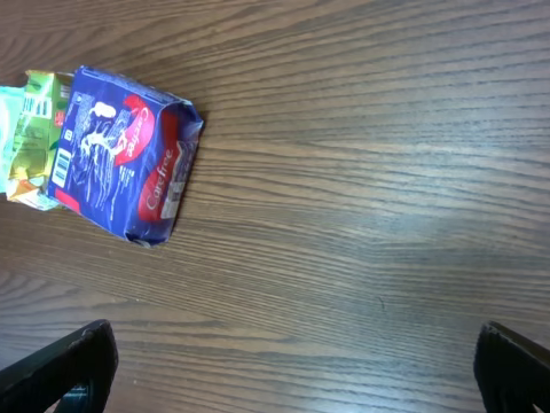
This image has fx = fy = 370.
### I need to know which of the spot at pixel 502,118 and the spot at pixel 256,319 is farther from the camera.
The more distant is the spot at pixel 256,319.

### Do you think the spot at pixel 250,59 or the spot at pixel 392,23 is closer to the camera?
The spot at pixel 392,23, it seems.

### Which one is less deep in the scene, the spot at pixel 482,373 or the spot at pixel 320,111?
Looks like the spot at pixel 482,373.

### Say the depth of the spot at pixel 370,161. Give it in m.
Somewhere near 0.285 meters.

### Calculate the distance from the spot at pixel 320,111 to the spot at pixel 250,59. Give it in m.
Roughly 0.084 meters in a straight line.

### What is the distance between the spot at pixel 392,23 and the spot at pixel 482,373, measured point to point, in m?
Looks like 0.266 meters.

